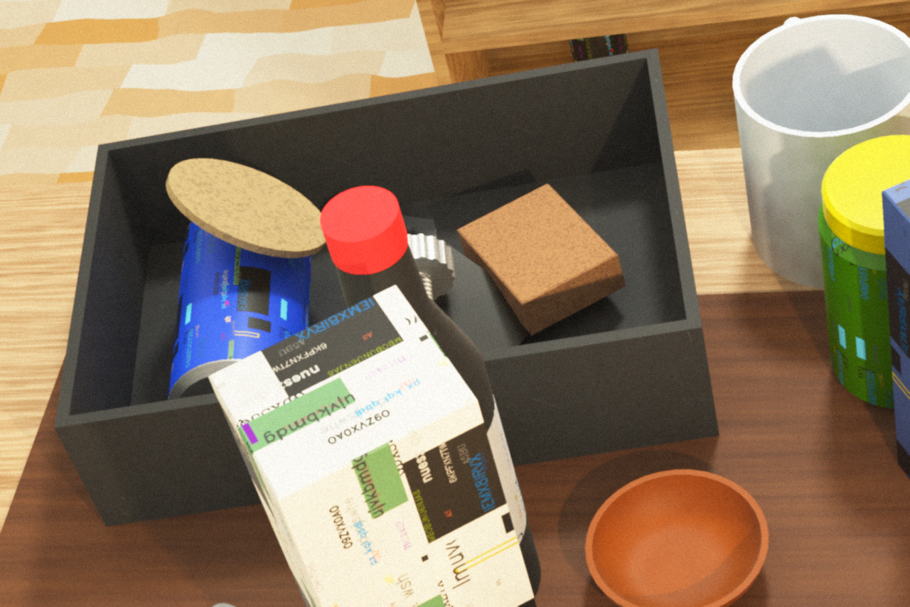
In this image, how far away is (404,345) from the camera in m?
0.680

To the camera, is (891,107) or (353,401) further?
(891,107)

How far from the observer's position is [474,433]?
666mm

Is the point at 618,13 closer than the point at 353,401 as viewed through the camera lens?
No

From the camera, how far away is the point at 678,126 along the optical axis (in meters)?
2.482

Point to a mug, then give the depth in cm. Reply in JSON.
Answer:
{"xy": [812, 97], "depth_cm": 100.0}

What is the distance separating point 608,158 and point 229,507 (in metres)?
0.280

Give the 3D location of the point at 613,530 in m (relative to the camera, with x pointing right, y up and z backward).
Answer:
(0.071, -0.102, -0.882)

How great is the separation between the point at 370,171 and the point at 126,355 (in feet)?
0.537

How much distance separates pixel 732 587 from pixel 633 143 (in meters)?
0.287

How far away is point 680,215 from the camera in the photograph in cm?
92.4

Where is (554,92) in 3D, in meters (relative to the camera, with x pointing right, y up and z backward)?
(0.052, 0.110, -1.024)

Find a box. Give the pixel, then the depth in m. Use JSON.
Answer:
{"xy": [542, 258], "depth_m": 0.978}

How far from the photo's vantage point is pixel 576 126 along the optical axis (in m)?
1.041

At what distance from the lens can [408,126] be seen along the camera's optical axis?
1.038m

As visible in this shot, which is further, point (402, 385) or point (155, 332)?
point (155, 332)

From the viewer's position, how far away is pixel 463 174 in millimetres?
1063

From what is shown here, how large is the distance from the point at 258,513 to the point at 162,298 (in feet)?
0.550

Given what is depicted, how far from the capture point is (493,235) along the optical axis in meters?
1.001
